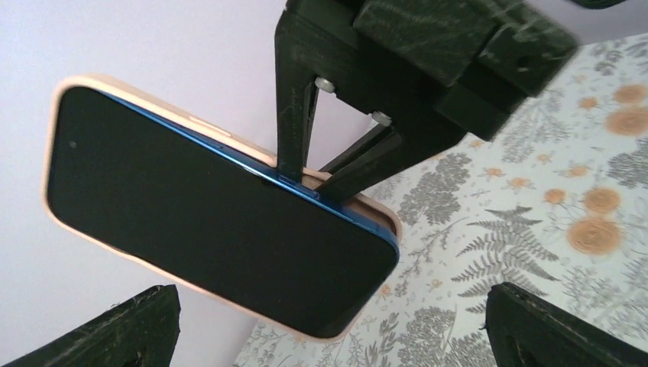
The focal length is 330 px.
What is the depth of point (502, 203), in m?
0.39
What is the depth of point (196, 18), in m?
0.43
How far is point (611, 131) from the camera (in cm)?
36.2
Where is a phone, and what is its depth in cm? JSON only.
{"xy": [165, 190], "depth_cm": 13.3}
